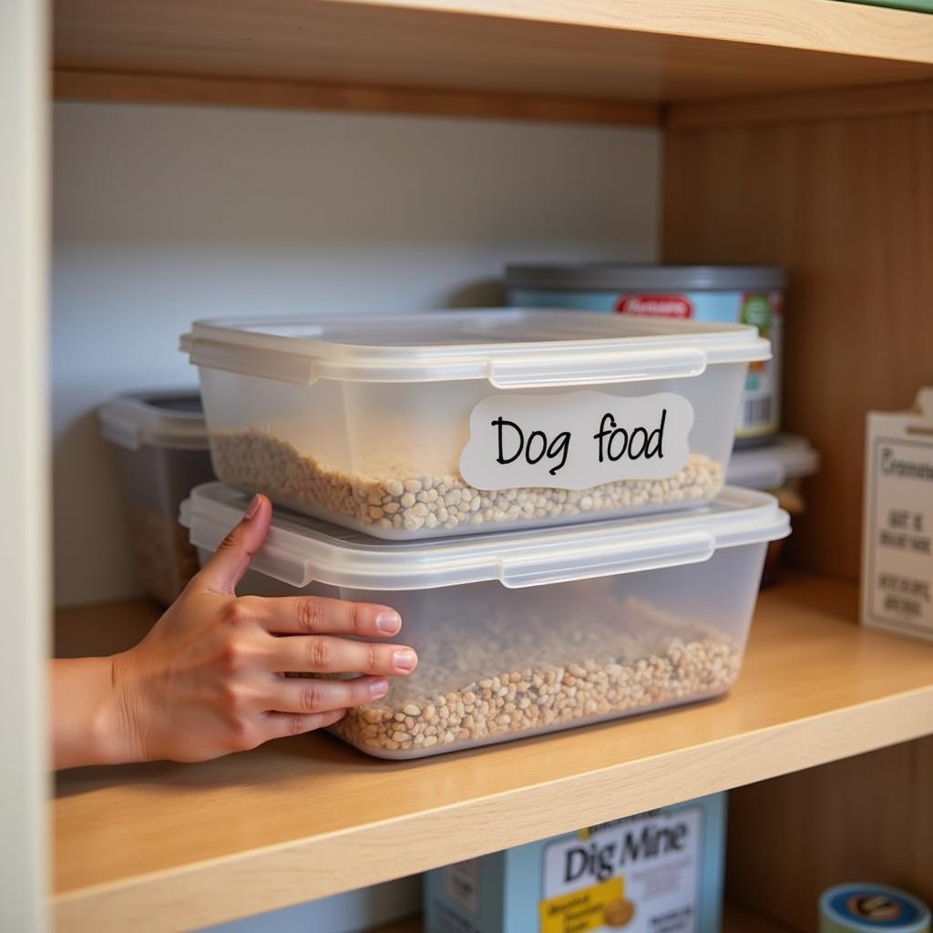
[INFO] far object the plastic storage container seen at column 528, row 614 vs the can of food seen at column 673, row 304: the can of food
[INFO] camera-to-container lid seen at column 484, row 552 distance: 0.95 m
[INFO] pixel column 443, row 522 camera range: 0.94 m
